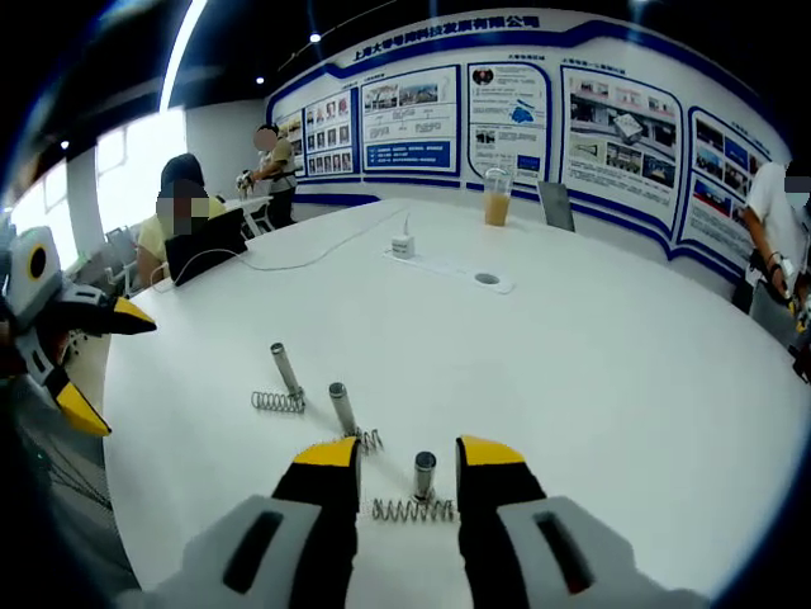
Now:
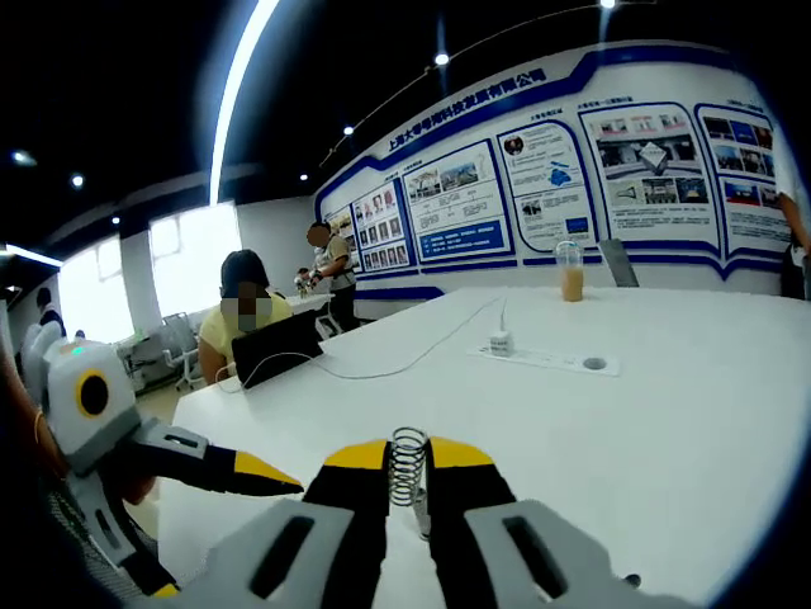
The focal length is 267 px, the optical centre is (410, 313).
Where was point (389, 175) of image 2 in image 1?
[348, 84]
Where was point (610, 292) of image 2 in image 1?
[537, 227]
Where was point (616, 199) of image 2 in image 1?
[575, 151]
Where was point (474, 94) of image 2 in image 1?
[457, 22]
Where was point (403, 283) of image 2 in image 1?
[343, 189]
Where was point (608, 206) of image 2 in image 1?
[566, 154]
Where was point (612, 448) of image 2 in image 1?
[474, 351]
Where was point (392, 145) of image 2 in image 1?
[357, 55]
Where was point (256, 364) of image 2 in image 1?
[186, 261]
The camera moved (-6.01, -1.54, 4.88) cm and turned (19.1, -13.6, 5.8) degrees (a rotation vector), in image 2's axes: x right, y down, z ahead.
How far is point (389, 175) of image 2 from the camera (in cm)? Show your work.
Match in image 1: (348, 84)
Lens distortion: too large to triangulate
Depth ≈ 292.1 cm
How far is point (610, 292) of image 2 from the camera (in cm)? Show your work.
Match in image 1: (537, 227)
Lens distortion: too large to triangulate
Depth ≈ 68.0 cm
